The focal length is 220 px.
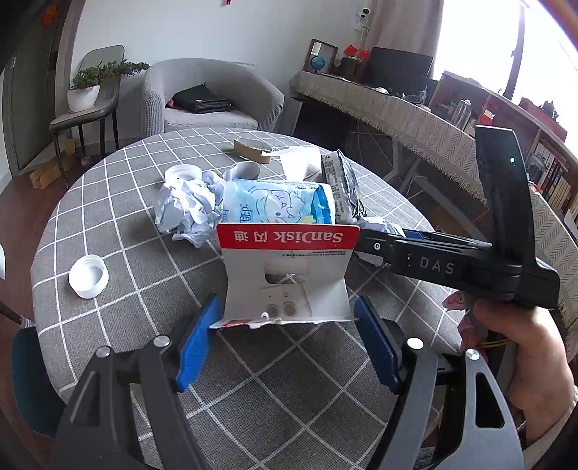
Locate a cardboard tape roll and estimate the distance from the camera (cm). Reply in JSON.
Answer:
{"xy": [251, 148], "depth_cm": 27.1}

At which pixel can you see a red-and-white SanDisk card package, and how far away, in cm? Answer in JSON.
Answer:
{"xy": [287, 268], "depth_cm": 12.7}

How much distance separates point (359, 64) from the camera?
4.100 ft

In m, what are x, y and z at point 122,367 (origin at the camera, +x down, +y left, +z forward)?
(0.048, 0.061, 0.055)

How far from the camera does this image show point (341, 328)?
13.7 centimetres

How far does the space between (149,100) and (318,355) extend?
0.98 metres

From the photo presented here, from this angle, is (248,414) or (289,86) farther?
(289,86)

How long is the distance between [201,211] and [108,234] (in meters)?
0.09

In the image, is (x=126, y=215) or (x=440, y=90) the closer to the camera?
(x=126, y=215)

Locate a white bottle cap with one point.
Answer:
(89, 277)

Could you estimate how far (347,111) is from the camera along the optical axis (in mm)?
1017

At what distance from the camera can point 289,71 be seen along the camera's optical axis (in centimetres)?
132.3

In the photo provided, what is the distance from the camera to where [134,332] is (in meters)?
0.10

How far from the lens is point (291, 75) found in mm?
1347

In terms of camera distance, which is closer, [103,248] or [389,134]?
[103,248]

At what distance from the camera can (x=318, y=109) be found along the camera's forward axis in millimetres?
1367

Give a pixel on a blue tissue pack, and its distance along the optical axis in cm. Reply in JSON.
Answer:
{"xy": [276, 203], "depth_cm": 13.5}

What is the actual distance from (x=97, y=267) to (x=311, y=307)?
0.15 meters

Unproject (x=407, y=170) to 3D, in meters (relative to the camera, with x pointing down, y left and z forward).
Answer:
(-0.379, -0.666, 1.058)

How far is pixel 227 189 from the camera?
0.458 feet

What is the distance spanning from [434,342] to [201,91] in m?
1.48

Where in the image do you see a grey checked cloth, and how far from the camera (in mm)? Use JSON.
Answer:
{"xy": [119, 260], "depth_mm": 125}

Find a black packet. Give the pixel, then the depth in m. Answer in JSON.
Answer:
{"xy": [345, 188], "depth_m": 0.186}
